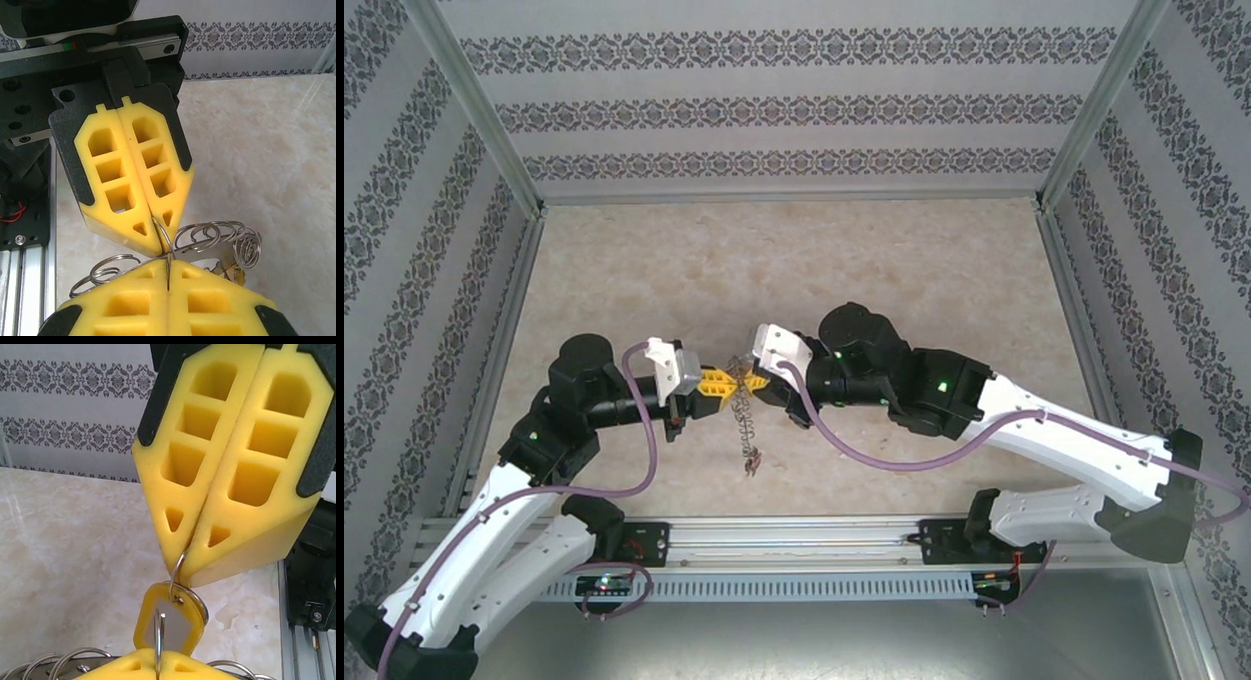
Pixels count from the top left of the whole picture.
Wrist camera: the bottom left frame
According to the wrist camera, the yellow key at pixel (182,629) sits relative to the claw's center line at 3mm up.
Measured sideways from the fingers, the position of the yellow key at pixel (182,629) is 8mm right.
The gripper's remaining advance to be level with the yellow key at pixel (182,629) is 13mm.
